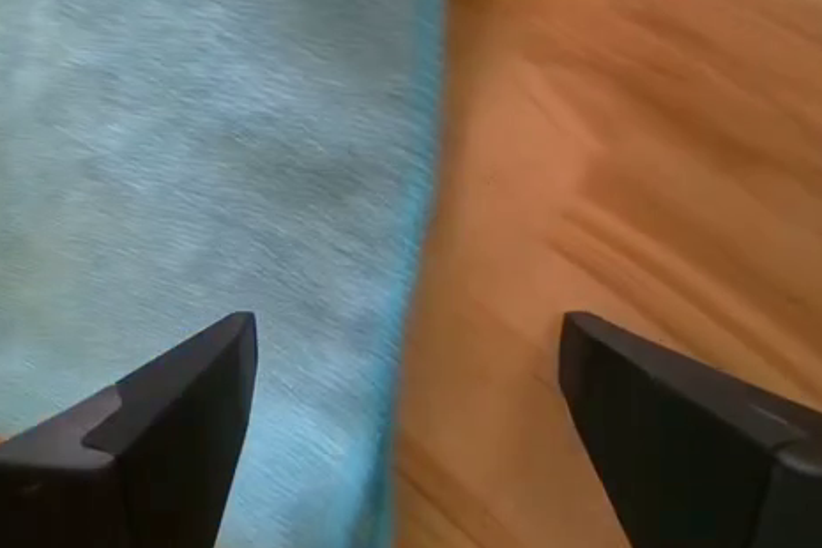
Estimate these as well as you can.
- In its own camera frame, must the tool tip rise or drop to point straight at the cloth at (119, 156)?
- Up.
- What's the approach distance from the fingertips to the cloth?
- 6.1 cm.
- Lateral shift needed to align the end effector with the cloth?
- Left 7.6 cm.
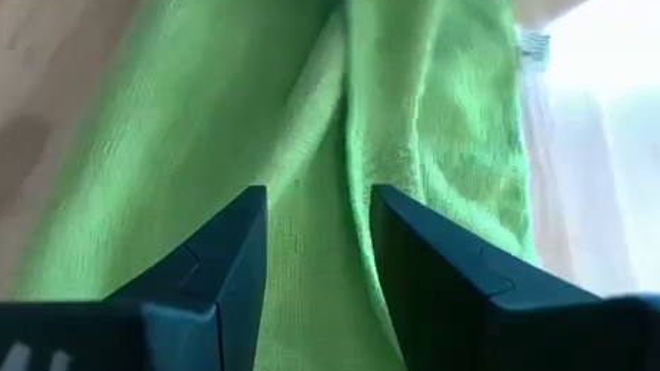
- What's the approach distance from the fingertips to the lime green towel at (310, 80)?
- 8.8 cm.
